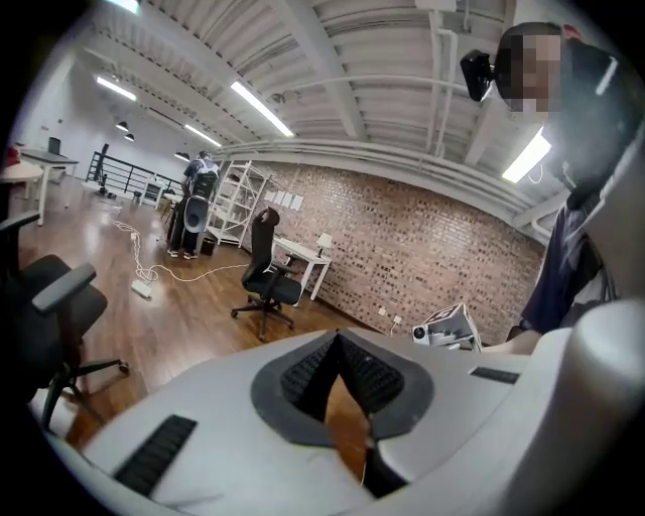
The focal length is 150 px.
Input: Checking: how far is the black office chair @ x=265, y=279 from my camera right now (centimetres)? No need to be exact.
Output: Approx. 130 cm
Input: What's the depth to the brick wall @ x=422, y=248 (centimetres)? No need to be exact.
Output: Approx. 195 cm
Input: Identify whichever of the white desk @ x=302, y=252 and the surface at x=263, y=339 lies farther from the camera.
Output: The white desk @ x=302, y=252
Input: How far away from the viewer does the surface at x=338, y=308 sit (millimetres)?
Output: Approx. 2302 mm
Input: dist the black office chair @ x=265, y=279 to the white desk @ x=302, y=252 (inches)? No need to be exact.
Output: Approx. 33 in
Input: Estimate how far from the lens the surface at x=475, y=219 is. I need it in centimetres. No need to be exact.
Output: Approx. 169 cm
